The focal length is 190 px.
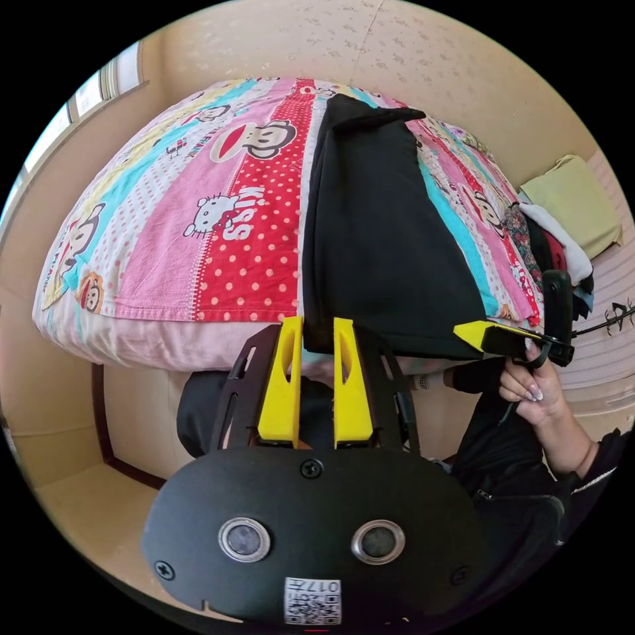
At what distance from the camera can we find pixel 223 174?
0.21 m

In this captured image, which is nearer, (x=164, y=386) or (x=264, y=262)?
(x=264, y=262)

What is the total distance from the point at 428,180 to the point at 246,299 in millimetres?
452

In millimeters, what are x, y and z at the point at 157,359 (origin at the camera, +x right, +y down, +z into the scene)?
(-185, 40, 164)

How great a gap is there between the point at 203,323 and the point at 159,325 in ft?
0.17

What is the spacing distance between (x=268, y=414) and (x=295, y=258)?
0.16m

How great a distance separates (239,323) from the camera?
0.17 meters

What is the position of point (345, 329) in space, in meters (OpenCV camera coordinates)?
(0.016, 0.003, 0.112)

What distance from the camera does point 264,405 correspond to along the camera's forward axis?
0.229 feet

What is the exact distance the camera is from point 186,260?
0.17 m

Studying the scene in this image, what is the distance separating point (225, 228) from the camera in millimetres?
182

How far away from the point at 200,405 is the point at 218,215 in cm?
22.4

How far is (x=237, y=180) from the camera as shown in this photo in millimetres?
210

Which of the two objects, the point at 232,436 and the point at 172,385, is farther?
the point at 172,385

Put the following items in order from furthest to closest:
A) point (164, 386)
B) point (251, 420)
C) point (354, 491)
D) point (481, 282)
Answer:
point (164, 386)
point (481, 282)
point (251, 420)
point (354, 491)

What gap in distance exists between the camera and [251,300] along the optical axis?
6.71 inches

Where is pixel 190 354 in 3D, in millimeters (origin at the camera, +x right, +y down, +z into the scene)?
(-135, 31, 168)

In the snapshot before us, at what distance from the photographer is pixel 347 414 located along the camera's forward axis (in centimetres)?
6.9

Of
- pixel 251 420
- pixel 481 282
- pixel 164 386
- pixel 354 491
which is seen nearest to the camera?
pixel 354 491

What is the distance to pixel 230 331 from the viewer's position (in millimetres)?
168

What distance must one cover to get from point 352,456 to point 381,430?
1.9 centimetres

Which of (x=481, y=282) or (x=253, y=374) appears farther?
(x=481, y=282)

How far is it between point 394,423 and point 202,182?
0.35 metres
